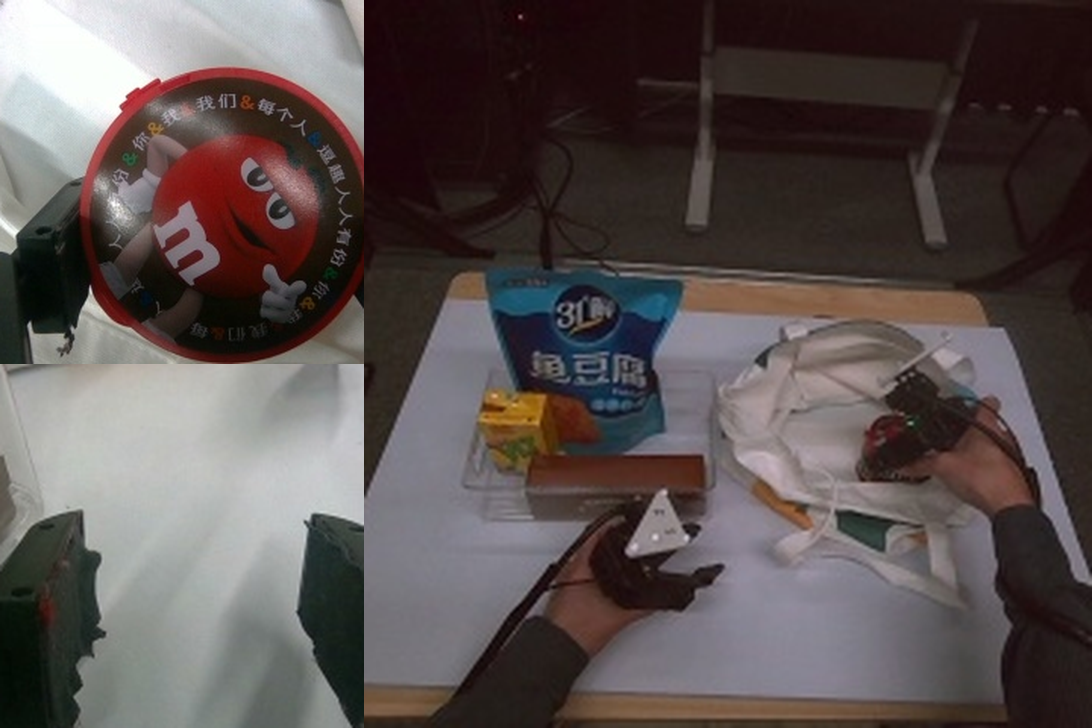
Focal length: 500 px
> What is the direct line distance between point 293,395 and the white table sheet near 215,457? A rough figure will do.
roughly 4cm
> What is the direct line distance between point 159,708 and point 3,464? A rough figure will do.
roughly 6cm
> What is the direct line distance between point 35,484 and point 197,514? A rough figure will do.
roughly 4cm
